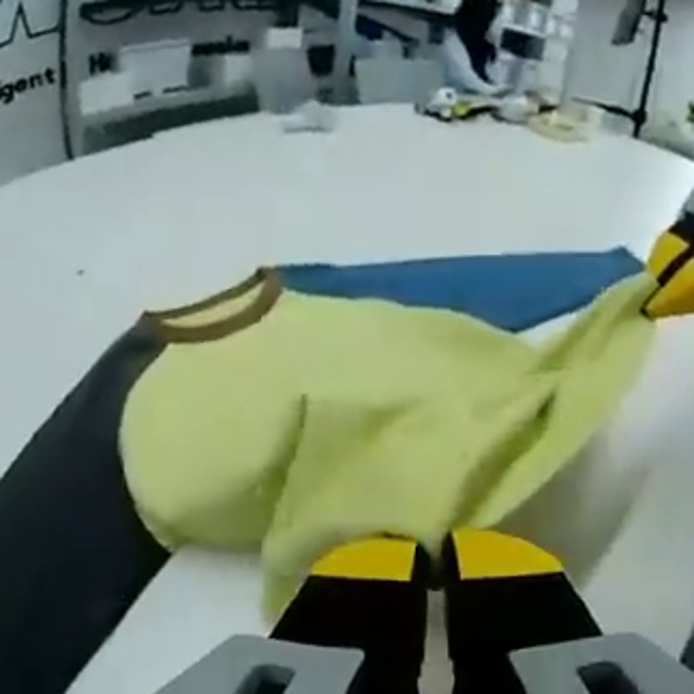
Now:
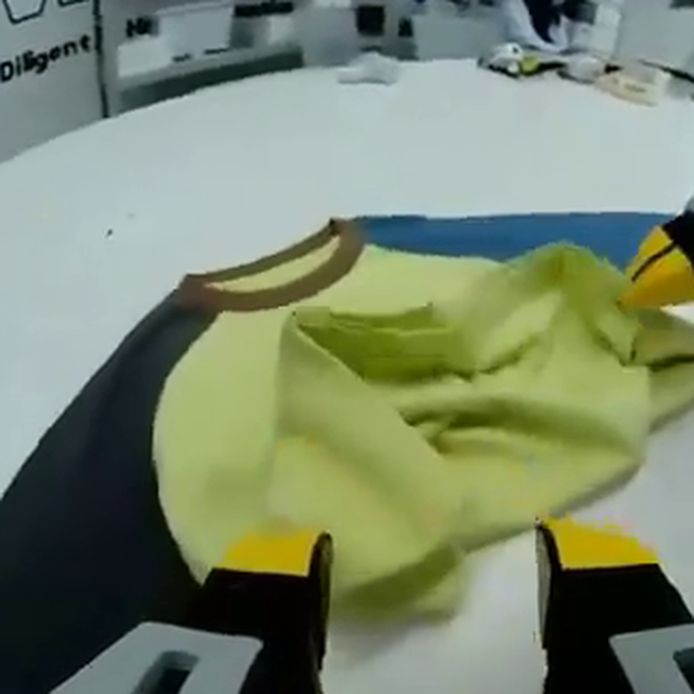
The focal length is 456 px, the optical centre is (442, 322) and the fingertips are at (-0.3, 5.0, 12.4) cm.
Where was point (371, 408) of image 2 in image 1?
[295, 430]
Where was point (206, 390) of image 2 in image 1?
[160, 412]
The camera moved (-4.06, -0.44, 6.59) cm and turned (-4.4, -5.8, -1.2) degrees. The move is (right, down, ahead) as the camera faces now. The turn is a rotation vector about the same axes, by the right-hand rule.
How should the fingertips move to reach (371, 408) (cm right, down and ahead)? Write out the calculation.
Same point in image 1: (295, 430)
Lens distortion: too large to triangulate
Depth by eye ≈ 16.6 cm
Right of the camera = (x - centre x) × depth / focal length = (371 - 442) × 16.6 / 456 = -2.6 cm
Down from the camera = (y - centre y) × depth / focal length = (408 - 322) × 16.6 / 456 = 3.1 cm
Offset = (right, down, depth) - fingertips = (-2.6, 3.1, 16.6) - (-0.3, 5.0, 12.4) = (-2.3, -1.9, 4.2) cm
Between the fingers? no
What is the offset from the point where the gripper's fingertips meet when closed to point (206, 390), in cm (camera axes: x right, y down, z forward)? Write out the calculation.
Same point in image 1: (160, 412)
Lens distortion: too large to triangulate
Depth by eye ≈ 20.5 cm
Right of the camera ≈ -11.8 cm
Down from the camera ≈ 3.5 cm
Offset = (right, down, depth) - fingertips = (-11.8, 3.5, 20.5) - (-0.3, 5.0, 12.4) = (-11.5, -1.5, 8.1) cm
Between the fingers? no
